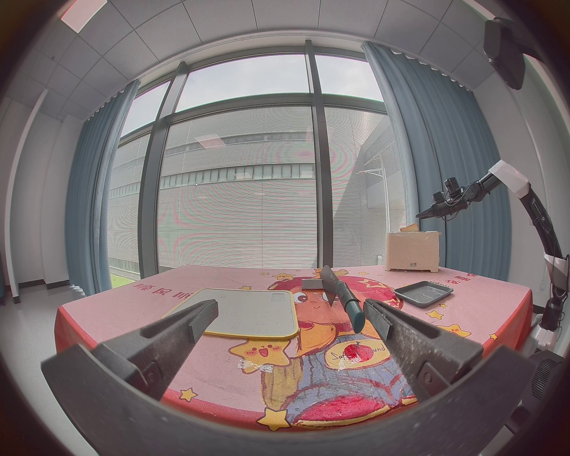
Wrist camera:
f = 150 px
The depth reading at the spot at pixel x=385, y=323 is 69 mm.
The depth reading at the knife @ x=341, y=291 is 253 mm.
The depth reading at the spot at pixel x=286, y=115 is 1058 mm.
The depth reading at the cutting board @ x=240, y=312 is 269 mm.
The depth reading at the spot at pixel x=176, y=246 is 1074 mm.
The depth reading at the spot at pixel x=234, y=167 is 1066 mm.
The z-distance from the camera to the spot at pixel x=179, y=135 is 1108 mm.
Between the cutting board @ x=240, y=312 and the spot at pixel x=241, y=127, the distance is 1274 mm.
